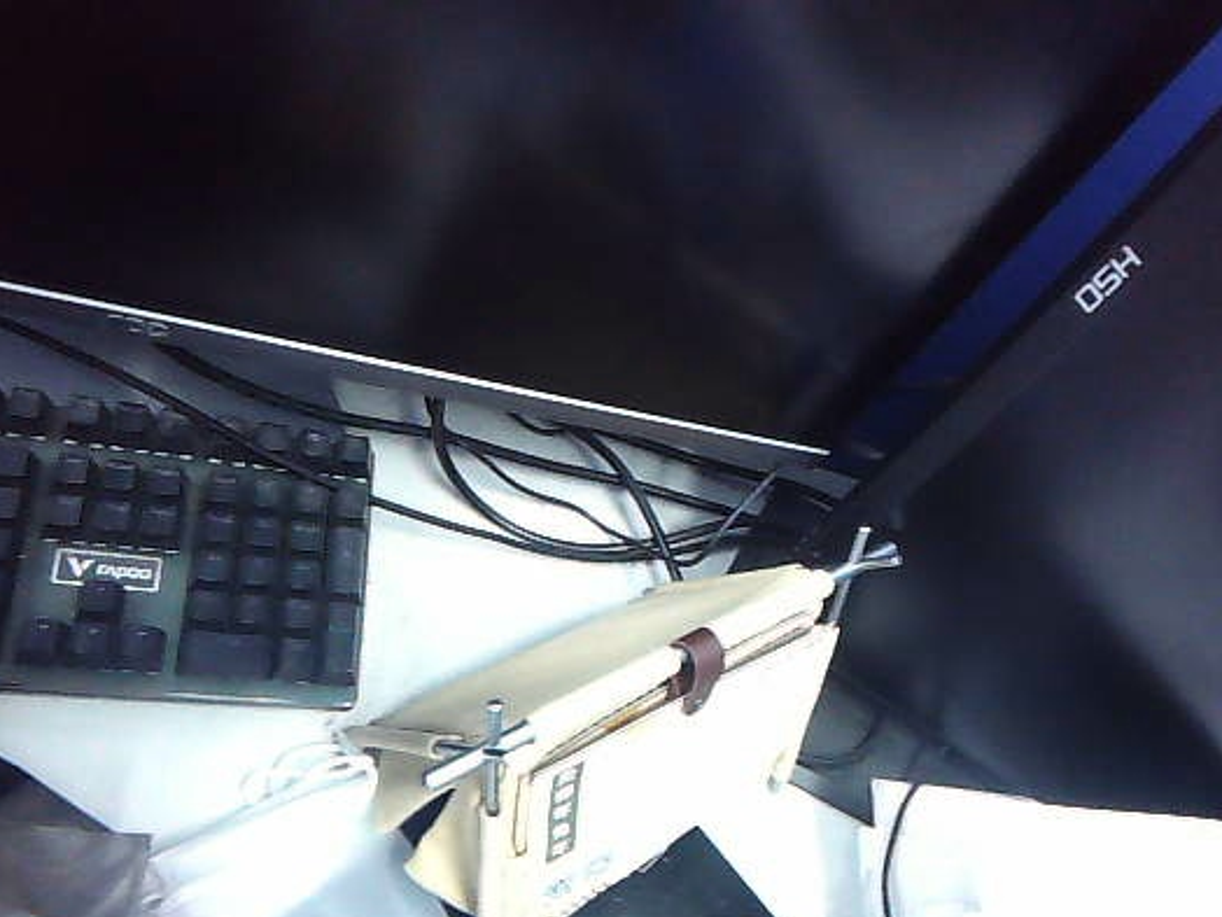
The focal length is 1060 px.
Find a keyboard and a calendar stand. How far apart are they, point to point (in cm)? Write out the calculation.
Keyboard: pixel (99, 563), depth ≈ 47.1 cm
Calendar stand: pixel (635, 750), depth ≈ 43.8 cm
Difference in the image plane ≈ 24.8 cm
Depth difference = 47.1 - 43.8 = 3.3 cm
Distance = sqrt(difference in the image plane^2 + depth difference^2) = sqrt(24.8^2 + 3.3^2) = 25.0 cm
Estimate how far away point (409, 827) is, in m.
0.478
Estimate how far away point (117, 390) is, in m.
0.516
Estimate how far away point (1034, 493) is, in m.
0.442
